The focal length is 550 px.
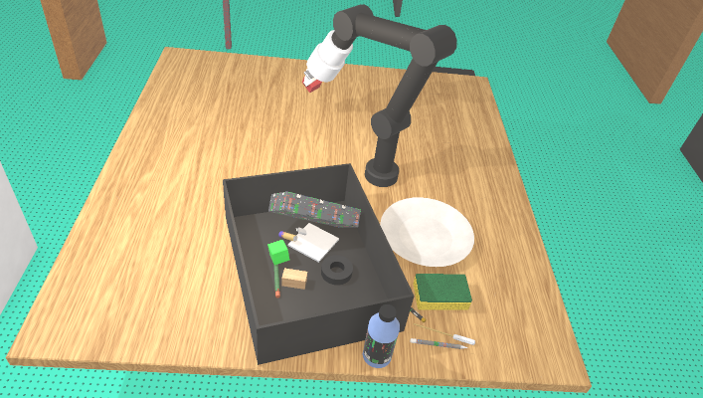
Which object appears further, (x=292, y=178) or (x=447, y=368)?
(x=292, y=178)

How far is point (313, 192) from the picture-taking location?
1333mm

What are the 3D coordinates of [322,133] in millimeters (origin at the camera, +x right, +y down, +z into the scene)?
(-83, -187, 1586)

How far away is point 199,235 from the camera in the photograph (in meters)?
1.258

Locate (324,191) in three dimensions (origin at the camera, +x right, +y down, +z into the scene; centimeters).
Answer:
(-6.5, -1.8, 134.2)

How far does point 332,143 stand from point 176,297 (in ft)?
2.080

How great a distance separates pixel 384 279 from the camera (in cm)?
117.9

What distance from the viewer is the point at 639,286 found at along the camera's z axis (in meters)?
2.175

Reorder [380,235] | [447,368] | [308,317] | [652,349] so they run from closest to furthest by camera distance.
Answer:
[308,317]
[447,368]
[380,235]
[652,349]

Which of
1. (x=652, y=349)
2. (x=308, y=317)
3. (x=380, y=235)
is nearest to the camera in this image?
(x=308, y=317)

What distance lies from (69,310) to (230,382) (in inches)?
29.22

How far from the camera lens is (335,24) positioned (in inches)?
51.54

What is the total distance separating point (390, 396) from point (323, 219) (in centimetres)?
81.0

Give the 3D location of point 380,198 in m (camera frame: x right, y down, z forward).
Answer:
(0.074, -0.001, 1.410)

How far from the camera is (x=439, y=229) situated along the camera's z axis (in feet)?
4.409

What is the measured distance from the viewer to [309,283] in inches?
46.70

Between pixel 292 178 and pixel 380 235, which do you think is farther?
pixel 292 178

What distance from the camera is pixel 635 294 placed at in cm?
214.2

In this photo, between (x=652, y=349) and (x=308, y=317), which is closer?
(x=308, y=317)

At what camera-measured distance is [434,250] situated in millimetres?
1291

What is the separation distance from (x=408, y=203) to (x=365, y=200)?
0.188 m

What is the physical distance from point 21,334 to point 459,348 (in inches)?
33.07

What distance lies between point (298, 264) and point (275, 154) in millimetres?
391
